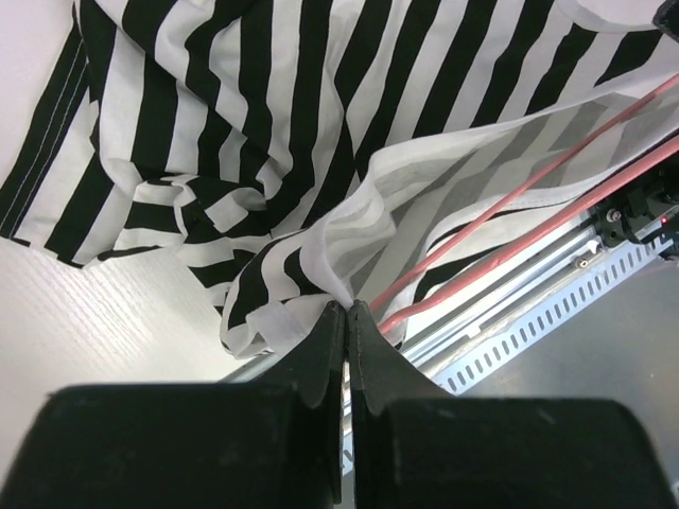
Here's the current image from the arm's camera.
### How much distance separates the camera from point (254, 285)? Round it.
~0.19 m

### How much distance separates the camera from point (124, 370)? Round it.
~0.32 m

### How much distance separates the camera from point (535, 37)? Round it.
~0.30 m

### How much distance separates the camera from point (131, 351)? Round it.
~0.32 m

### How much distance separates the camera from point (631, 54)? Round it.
~0.30 m

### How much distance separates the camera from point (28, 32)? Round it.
~0.25 m

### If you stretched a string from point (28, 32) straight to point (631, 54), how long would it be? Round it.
~0.41 m

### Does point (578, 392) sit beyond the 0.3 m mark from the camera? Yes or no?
yes

